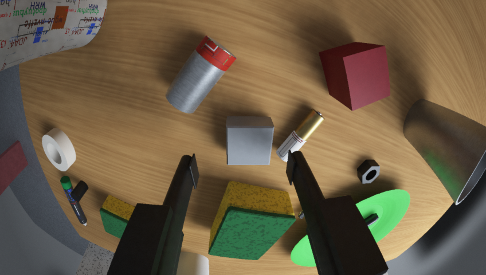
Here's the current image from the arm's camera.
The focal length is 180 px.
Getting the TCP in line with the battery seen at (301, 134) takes 4.9 cm to the right and 1.1 cm up.
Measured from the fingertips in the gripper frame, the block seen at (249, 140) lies 0.5 cm to the right, 1.1 cm up and 1.5 cm forward.
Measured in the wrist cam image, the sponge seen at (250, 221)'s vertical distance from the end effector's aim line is 6.5 cm down.
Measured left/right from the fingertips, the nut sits 13.9 cm to the right.
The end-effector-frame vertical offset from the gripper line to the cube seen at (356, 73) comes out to 6.8 cm up.
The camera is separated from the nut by 17.0 cm.
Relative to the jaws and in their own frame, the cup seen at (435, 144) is 18.3 cm to the right, 2.2 cm up and 2.1 cm back.
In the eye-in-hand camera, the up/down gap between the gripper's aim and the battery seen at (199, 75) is 6.1 cm up.
